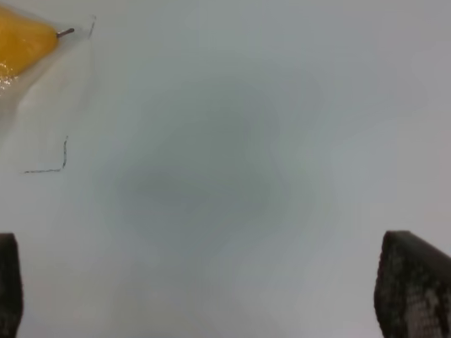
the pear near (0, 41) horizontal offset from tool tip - Left 16.6 centimeters
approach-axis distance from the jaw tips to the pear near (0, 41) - 40.1 centimeters
